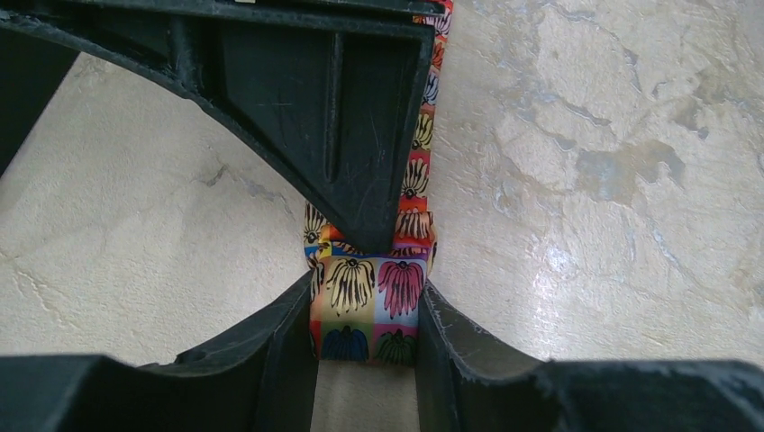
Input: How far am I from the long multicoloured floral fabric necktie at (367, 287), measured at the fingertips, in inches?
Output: 0.9 in
